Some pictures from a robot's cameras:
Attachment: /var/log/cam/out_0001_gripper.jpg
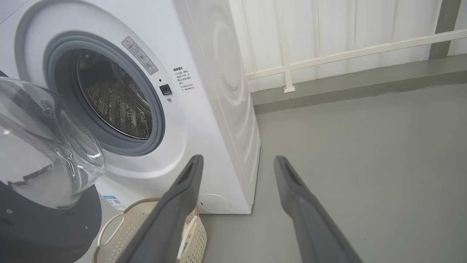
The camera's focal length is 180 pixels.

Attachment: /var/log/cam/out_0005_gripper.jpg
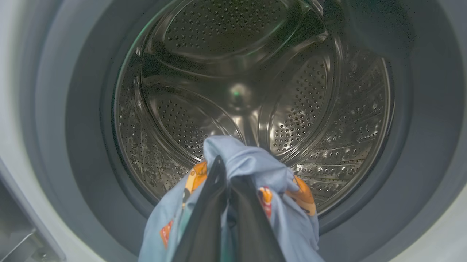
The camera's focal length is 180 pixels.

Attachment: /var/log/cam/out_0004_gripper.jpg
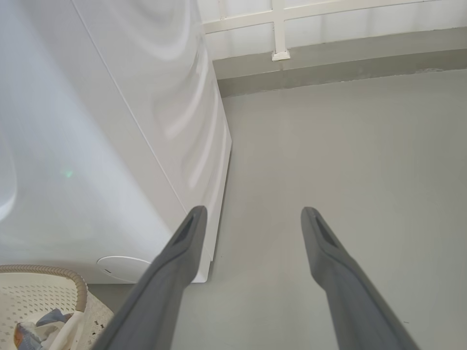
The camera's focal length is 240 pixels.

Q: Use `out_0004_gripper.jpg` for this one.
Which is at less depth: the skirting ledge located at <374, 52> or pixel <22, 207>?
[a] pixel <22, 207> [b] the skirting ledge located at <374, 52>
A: a
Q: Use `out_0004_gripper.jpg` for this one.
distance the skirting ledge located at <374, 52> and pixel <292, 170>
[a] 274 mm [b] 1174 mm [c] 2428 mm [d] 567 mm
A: d
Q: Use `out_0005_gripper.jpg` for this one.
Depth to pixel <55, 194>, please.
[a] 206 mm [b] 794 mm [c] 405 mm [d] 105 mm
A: d
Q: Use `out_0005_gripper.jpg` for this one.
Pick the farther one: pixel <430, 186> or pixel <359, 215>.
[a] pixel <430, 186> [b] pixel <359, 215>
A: b
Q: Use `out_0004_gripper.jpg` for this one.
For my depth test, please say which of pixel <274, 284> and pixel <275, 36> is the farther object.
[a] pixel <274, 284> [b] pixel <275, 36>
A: b
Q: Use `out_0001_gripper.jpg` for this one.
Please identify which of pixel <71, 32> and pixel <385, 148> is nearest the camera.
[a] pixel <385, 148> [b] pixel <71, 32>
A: b
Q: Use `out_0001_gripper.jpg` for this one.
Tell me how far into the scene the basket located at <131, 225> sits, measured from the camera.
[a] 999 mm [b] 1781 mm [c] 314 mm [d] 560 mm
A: d
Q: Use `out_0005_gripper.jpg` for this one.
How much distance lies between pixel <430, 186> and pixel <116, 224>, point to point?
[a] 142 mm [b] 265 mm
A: b
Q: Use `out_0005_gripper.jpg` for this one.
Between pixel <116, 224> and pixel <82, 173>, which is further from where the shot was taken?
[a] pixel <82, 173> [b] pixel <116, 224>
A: b
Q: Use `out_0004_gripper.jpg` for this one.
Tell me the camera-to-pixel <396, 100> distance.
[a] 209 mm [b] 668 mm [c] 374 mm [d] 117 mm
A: b
